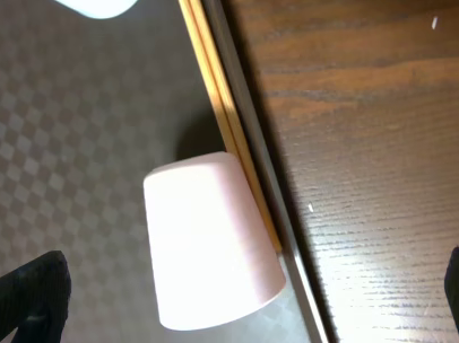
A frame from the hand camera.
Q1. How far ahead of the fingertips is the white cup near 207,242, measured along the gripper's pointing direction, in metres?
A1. roughly 0.083 metres

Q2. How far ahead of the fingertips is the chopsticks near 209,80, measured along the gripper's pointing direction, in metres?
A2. roughly 0.166 metres

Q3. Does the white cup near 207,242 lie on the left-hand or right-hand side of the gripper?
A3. left

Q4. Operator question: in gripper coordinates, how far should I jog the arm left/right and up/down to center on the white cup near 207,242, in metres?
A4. left 0.028 metres, then down 0.054 metres

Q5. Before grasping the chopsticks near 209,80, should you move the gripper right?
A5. nope

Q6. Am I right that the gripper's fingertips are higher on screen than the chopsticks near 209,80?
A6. nope

